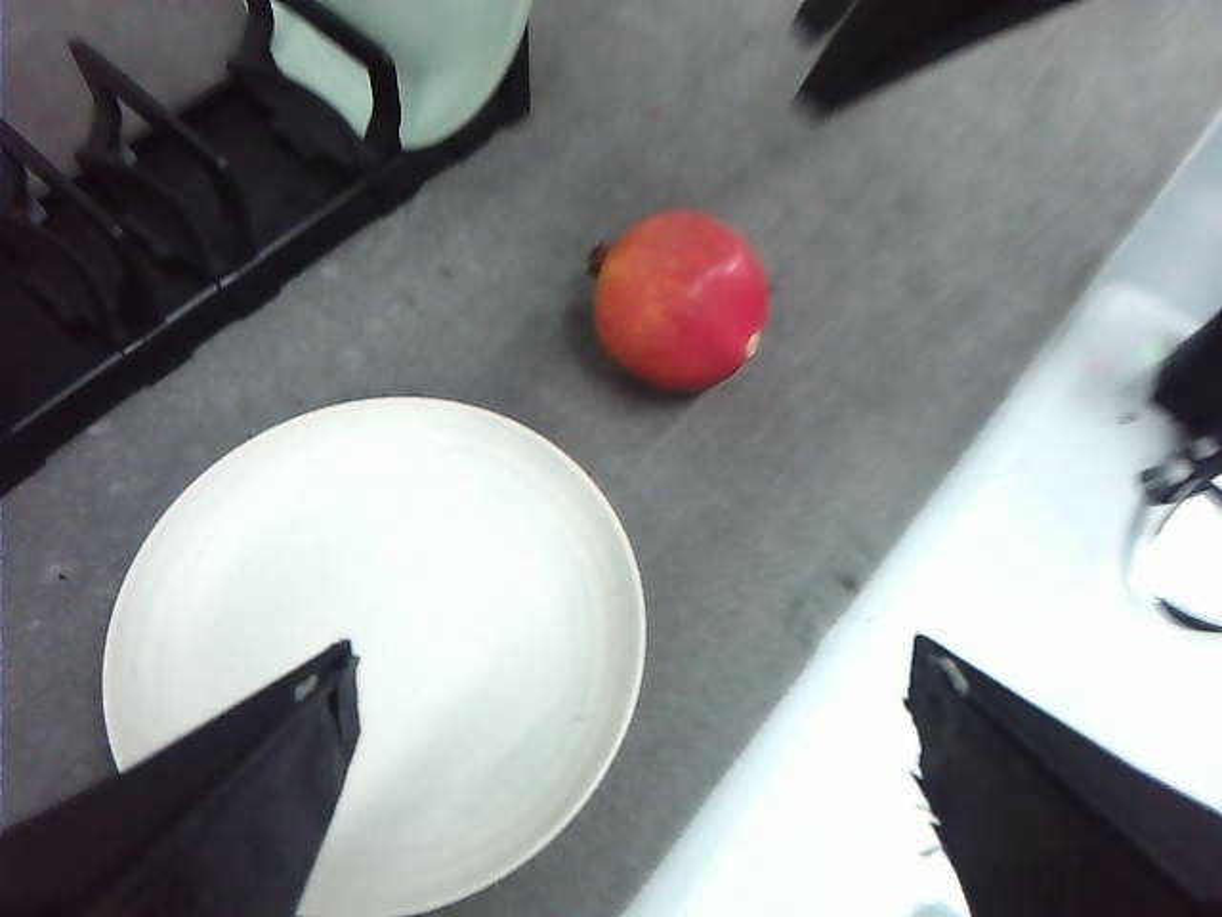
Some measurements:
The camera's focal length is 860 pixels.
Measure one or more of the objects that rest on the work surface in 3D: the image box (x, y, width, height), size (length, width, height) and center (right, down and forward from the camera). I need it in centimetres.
1. red pomegranate: [590, 210, 179, 184], [7.3, 7.0, 7.1], [3.0, -6.2, 40.0] cm

